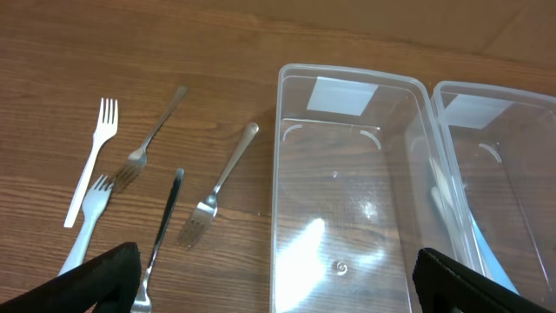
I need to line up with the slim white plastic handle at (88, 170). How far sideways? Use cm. Left by 23.7 cm
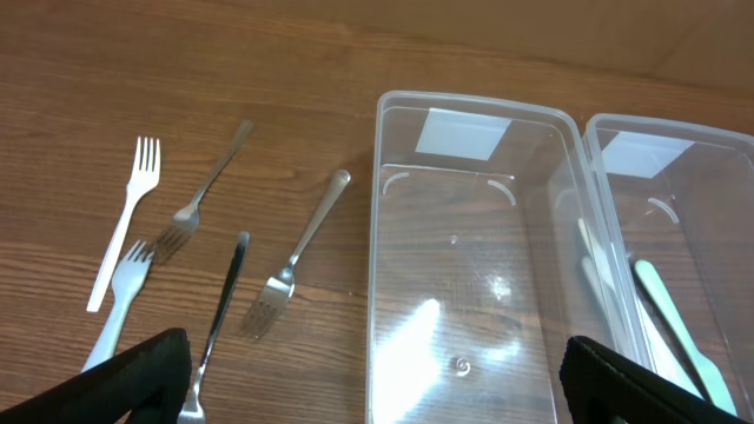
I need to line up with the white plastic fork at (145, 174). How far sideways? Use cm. Left by 23.3 cm
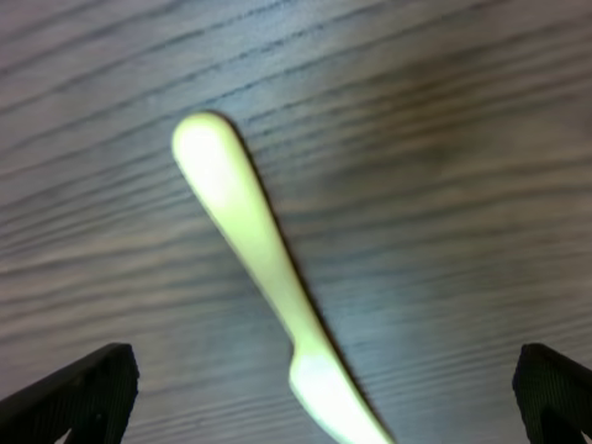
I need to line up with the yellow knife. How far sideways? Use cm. Left by 3.8 cm
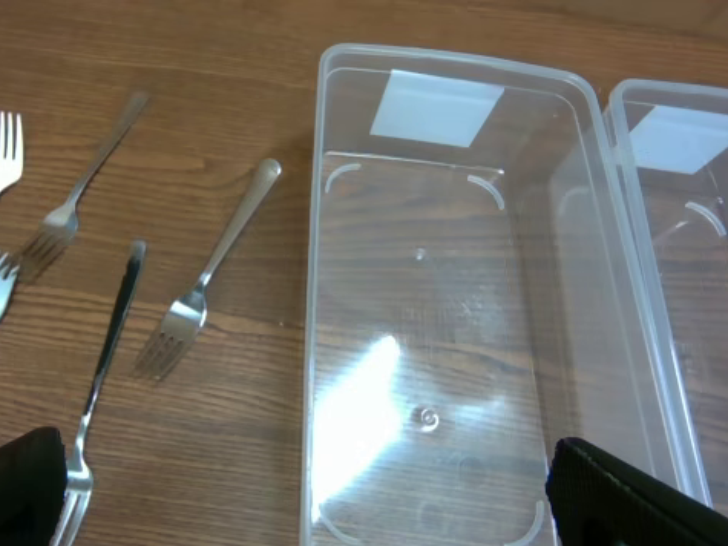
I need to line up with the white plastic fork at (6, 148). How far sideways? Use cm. Left by 22.8 cm
